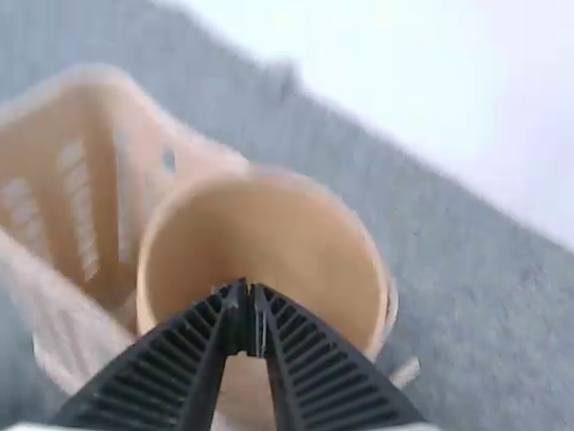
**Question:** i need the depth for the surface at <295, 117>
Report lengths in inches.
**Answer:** Approximately 17 in.

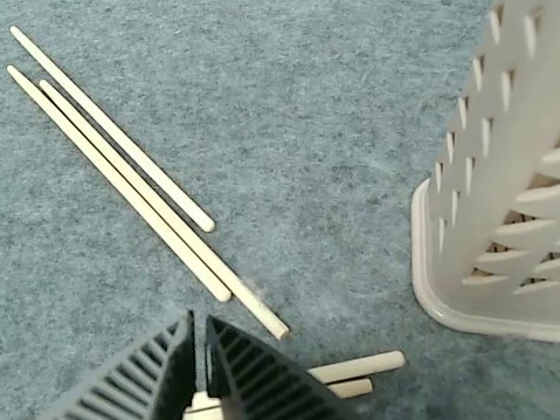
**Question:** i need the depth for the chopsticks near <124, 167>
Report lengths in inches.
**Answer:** Approximately 9 in.

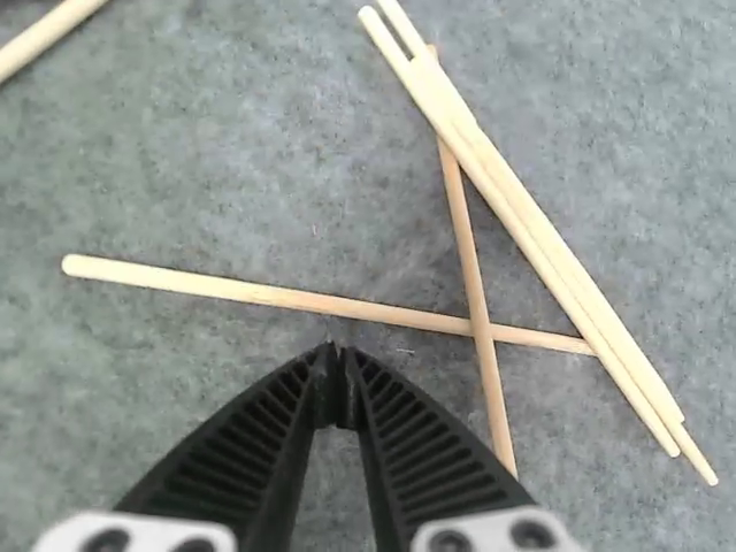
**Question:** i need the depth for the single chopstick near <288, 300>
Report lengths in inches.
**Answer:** Approximately 6 in.

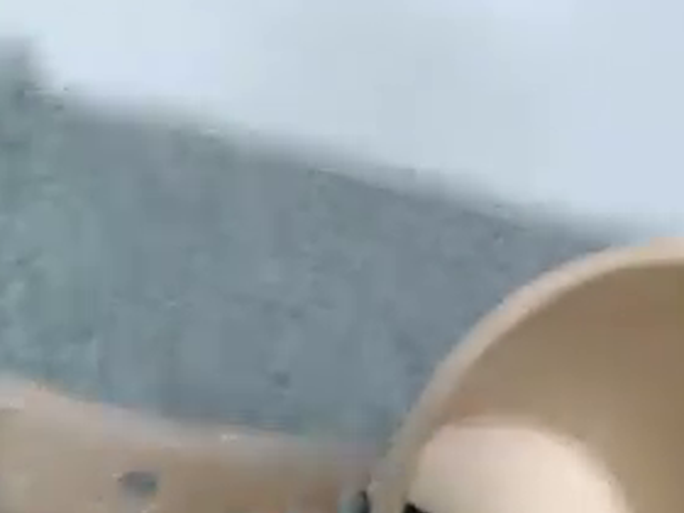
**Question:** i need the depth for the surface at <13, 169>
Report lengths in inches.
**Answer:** Approximately 17 in.

